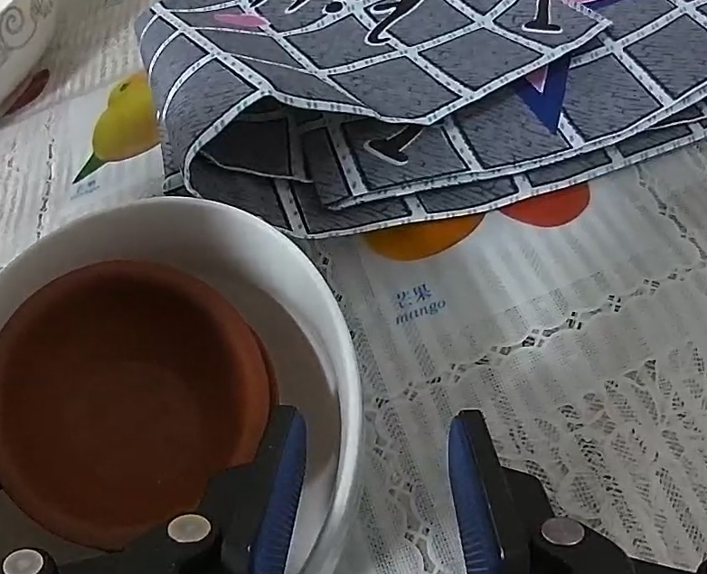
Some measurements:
camera range to the spot at 592,462 (cm): 13.6
depth offset the spot at 85,195 relative to the spot at 542,217 (cm): 5.7
range to the spot at 97,28 (cm): 35.4
